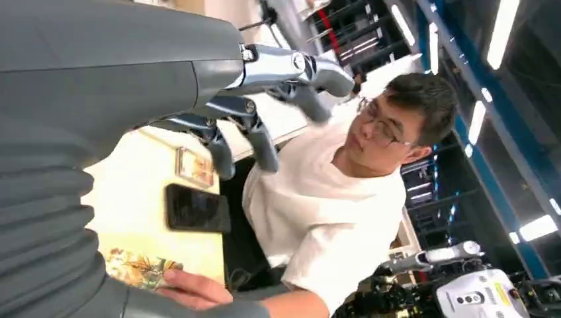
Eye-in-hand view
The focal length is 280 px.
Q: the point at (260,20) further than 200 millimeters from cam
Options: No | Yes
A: Yes
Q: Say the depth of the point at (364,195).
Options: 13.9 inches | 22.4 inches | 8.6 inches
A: 22.4 inches
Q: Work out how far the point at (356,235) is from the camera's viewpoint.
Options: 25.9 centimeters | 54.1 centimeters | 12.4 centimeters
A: 54.1 centimeters
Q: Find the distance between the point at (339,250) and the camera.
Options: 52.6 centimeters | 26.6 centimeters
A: 52.6 centimeters
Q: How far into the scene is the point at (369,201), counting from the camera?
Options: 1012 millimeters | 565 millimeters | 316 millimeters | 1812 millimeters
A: 565 millimeters
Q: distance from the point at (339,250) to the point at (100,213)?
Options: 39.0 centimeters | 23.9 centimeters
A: 39.0 centimeters
